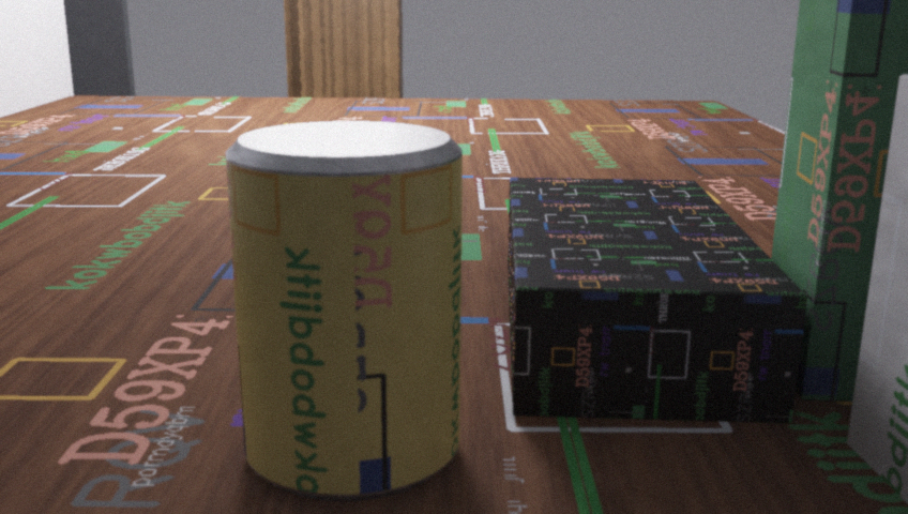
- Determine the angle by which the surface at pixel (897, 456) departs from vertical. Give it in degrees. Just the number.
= 0
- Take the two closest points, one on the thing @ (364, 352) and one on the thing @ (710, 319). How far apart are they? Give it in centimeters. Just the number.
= 2.6
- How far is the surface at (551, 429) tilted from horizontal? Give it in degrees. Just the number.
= 0
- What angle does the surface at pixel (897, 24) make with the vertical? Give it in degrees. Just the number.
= 0
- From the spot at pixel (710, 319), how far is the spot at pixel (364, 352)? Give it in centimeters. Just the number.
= 13.4
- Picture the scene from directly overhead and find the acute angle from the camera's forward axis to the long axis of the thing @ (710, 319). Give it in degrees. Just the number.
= 2
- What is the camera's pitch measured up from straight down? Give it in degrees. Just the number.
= 73
